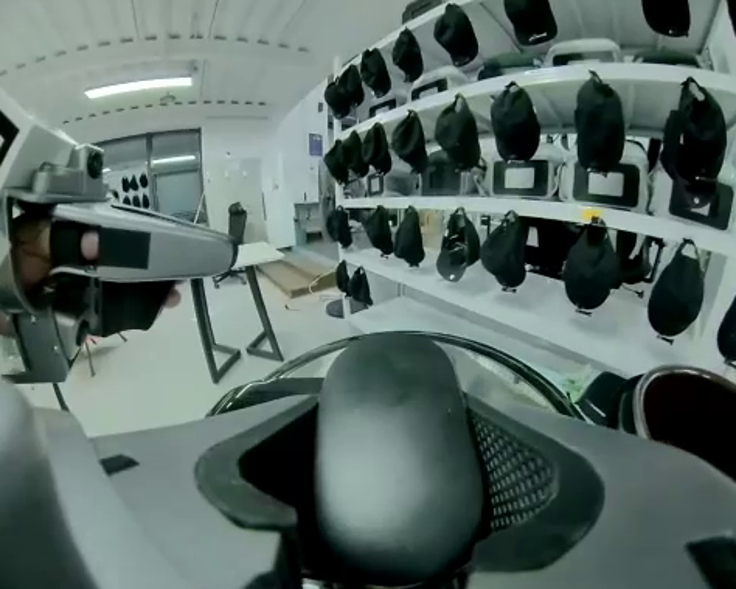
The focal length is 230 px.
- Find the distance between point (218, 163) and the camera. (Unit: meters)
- 3.23 m
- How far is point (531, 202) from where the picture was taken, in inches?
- 23 in
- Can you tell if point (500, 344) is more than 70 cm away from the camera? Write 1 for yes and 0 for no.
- 1
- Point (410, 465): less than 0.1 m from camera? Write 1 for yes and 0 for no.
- 1
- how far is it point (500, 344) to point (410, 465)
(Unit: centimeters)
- 150 cm
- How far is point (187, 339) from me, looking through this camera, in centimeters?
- 185 cm
